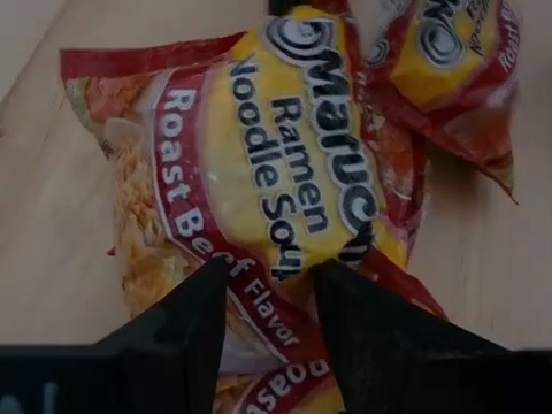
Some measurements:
From the fingertips, the distance to the Roast Beef packet located at x=261, y=161 comes to 3.5 cm.
